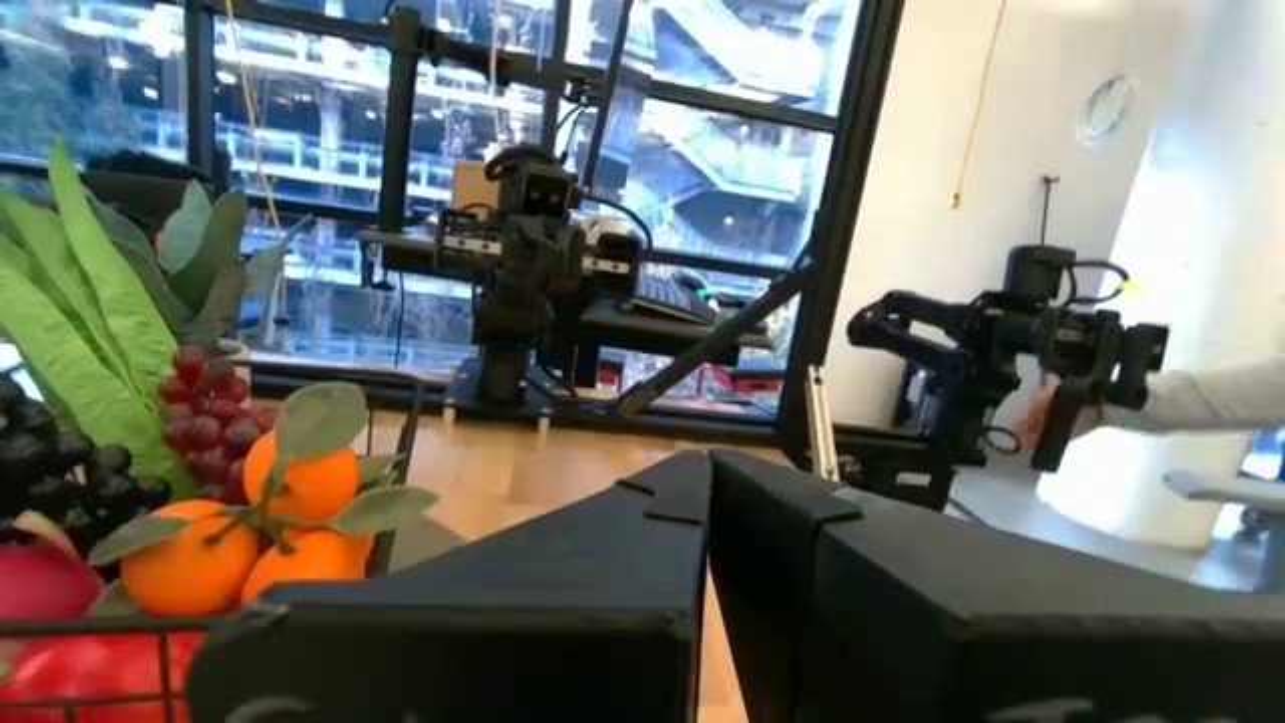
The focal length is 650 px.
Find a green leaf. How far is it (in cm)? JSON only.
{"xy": [324, 410], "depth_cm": 27.9}
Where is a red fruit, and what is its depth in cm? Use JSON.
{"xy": [207, 430], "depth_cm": 35.8}
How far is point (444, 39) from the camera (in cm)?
117.6
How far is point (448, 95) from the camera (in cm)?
272.8
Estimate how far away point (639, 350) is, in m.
1.186
